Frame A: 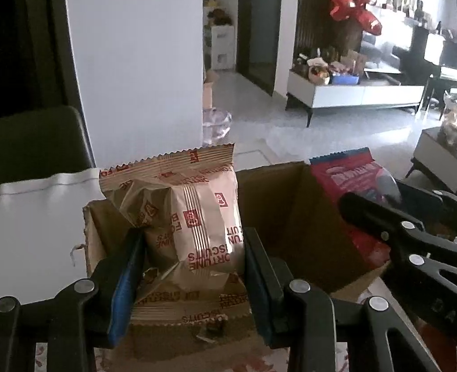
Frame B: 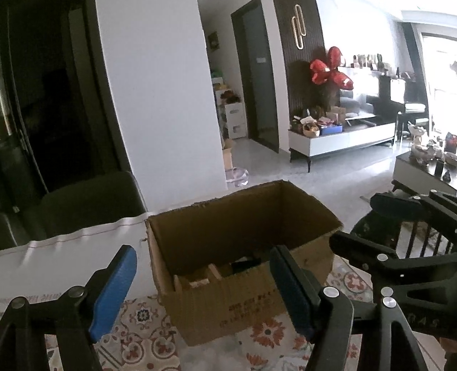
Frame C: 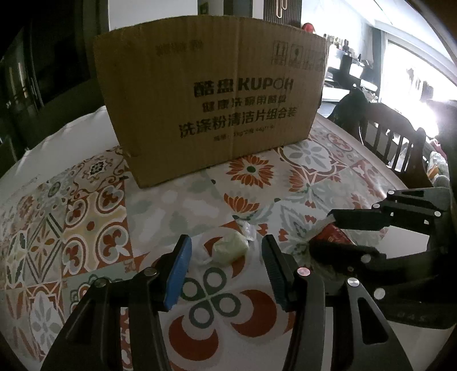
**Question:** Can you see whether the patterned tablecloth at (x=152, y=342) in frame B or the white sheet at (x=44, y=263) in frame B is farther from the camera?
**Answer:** the white sheet

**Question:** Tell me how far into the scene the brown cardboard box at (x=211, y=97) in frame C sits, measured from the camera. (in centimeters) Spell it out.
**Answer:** thirteen centimetres

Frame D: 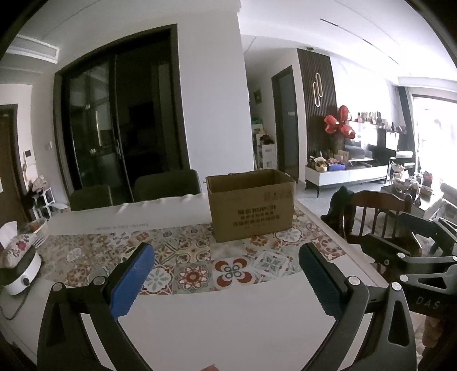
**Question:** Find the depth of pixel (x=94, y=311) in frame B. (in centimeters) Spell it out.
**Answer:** six centimetres

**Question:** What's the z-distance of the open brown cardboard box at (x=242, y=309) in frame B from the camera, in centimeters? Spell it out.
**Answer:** twenty-four centimetres

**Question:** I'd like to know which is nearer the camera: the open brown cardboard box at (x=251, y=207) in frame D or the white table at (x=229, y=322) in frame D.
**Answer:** the white table

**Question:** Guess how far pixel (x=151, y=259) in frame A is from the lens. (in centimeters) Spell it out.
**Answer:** ten centimetres

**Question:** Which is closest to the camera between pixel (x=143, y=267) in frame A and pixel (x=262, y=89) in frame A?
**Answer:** pixel (x=143, y=267) in frame A

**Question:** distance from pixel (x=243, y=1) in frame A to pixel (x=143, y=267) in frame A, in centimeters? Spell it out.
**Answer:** three hundred forty-six centimetres

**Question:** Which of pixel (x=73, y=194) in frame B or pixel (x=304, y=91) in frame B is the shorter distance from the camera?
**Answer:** pixel (x=73, y=194) in frame B

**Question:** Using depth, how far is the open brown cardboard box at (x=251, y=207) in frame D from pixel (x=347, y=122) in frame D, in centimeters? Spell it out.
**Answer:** two hundred ninety-five centimetres

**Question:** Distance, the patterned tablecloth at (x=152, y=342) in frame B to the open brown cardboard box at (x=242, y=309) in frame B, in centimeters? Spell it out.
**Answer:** sixteen centimetres

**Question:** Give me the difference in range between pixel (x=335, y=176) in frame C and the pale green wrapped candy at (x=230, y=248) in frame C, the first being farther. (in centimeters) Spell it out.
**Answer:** six centimetres

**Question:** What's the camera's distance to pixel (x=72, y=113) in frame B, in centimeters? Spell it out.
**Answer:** one hundred fourteen centimetres

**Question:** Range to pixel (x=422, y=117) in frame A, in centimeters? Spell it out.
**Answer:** two hundred eighty-six centimetres

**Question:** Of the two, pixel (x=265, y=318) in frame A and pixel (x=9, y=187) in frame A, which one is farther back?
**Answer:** pixel (x=9, y=187) in frame A

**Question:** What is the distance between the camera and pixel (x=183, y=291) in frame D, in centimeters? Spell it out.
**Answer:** thirty-two centimetres

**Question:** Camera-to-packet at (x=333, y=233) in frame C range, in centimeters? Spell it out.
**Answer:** twelve centimetres

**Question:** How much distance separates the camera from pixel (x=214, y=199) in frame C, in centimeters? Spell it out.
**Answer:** sixteen centimetres

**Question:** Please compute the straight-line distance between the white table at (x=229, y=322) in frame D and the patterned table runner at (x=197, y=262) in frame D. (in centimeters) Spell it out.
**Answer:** nineteen centimetres

